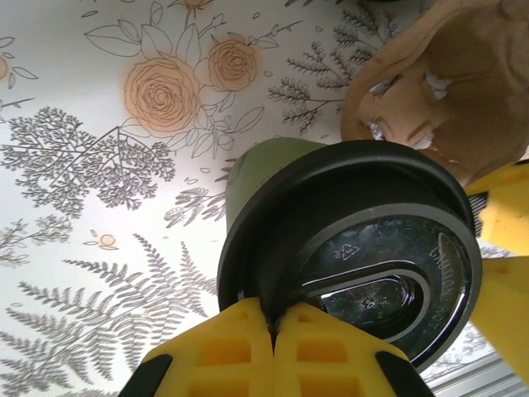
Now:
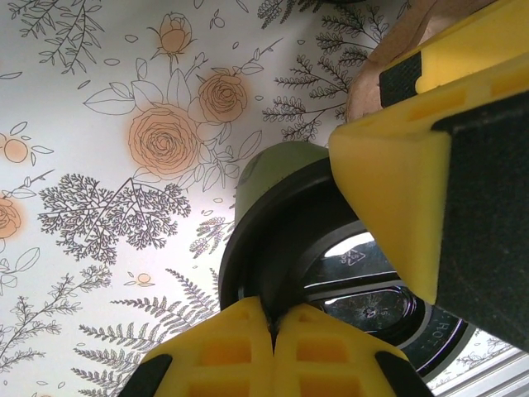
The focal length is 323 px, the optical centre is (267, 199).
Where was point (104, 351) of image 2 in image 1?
[43, 316]
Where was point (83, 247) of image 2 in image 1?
[47, 193]
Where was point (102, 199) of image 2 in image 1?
[80, 143]
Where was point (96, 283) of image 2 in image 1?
[51, 236]
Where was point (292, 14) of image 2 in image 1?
[316, 0]
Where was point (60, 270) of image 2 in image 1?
[13, 213]
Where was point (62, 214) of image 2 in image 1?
[30, 151]
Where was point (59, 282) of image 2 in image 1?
[8, 228]
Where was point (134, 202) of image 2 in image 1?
[115, 153]
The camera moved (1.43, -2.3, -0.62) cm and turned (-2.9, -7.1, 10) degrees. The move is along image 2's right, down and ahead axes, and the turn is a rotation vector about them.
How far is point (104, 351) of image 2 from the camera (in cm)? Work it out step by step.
Same point in image 1: (43, 316)
Lens distortion: small
Corrected for the turn = (43, 316) rotated by (2.9, 7.1, -10) degrees = (121, 321)
Disparity in y = 321 - 351 = -30 px
Pixels from centre = 321 - 199 = 122 px
Depth = (focal length · move down - pixels from centre · move ahead) / disparity = (323 · (-2.3) - 122 · (-0.62)) / (-30) = (-742.9 - (-75.64)) / (-30) = -667.26 / (-30) = 22.2 cm
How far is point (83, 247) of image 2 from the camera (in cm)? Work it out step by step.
Same point in image 1: (47, 193)
Lens distortion: small
Corrected for the turn = (47, 193) rotated by (2.9, 7.1, -10) degrees = (102, 210)
Disparity in y = 210 - 247 = -37 px
Pixels from centre = 210 - 199 = 11 px
Depth = (focal length · move down - pixels from centre · move ahead) / disparity = (323 · (-2.3) - 11 · (-0.62)) / (-37) = (-742.9 - (-6.82)) / (-37) = -736.08 / (-37) = 19.9 cm
